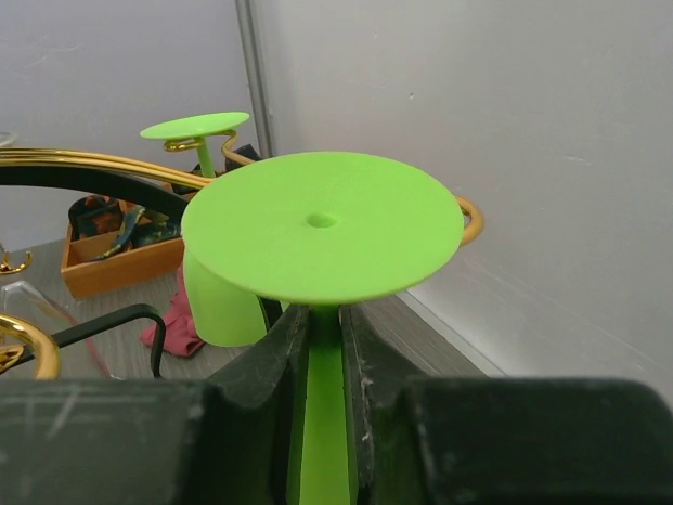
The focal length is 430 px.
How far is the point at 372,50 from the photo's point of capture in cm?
48.3

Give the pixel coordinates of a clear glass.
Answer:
[34,312]

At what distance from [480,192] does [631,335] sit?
0.17 meters

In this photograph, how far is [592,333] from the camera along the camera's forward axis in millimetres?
325

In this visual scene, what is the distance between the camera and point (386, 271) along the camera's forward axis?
0.10m

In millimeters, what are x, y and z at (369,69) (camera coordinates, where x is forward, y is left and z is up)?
(500, -38, 214)

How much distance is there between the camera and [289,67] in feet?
2.30

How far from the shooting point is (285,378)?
8.0 cm

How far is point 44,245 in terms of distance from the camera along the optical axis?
0.73 metres

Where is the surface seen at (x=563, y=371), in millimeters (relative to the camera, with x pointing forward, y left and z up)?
(362, -193, -101)

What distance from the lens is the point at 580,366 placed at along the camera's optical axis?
1.129 ft

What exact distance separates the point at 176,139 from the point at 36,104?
2.042 feet

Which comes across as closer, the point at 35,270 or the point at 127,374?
the point at 127,374

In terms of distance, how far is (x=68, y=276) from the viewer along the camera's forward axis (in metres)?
0.56

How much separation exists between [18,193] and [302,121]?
52.5 centimetres

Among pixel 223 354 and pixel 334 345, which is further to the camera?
pixel 223 354

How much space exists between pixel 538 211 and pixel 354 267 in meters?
0.29

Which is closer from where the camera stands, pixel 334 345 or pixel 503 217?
pixel 334 345
